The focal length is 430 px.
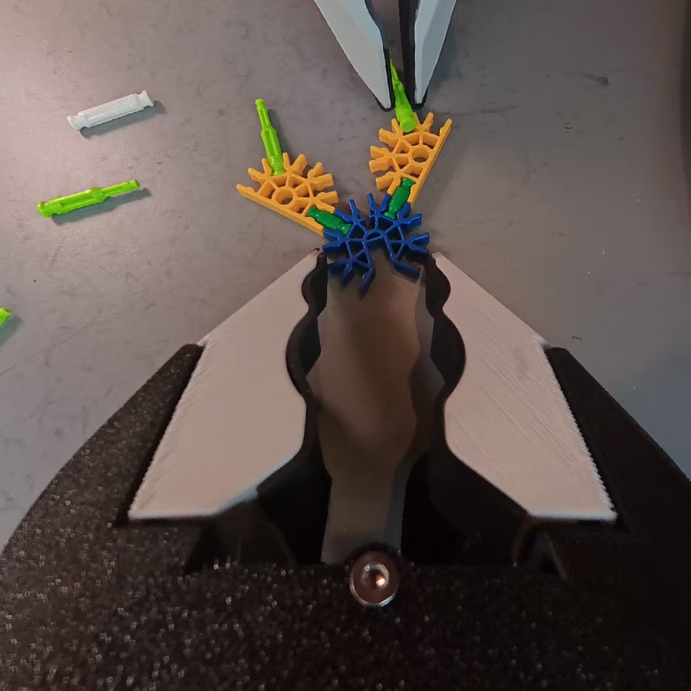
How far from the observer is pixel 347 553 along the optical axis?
139 mm

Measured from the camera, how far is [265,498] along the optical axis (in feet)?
0.23

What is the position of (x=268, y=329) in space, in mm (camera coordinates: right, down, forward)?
(-17, -5, 102)

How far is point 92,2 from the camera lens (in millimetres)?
193

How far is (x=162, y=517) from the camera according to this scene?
6.8cm

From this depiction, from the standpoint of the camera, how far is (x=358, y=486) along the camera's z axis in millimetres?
142

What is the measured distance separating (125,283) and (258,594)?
14.1cm

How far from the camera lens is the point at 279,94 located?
17.2cm

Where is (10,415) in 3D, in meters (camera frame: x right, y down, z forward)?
(-0.113, 0.022, 0.161)

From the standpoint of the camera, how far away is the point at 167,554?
0.06m

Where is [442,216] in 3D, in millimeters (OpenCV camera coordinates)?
(37, -49, 154)

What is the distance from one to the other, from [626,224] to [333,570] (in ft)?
0.50

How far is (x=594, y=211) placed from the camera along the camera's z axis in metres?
0.15

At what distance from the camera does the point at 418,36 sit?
133mm
